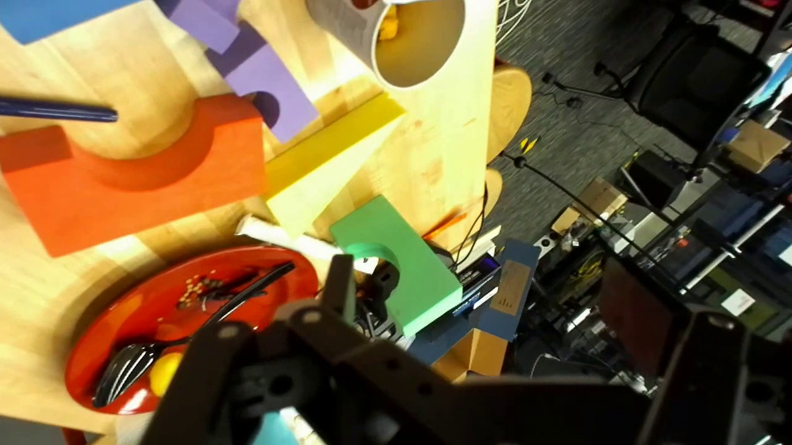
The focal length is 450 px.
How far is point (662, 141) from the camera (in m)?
3.819
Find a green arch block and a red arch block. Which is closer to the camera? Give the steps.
Green arch block: pixel (411, 265), depth ≈ 49.8 cm
Red arch block: pixel (148, 186), depth ≈ 31.4 cm
Compare the depths: 31.4 < 49.8
Answer: red arch block
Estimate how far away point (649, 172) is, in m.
3.887
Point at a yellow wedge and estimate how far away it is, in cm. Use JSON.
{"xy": [334, 164], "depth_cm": 40.6}
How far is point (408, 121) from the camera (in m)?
0.481
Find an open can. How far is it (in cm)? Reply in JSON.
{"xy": [421, 46], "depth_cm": 33.7}
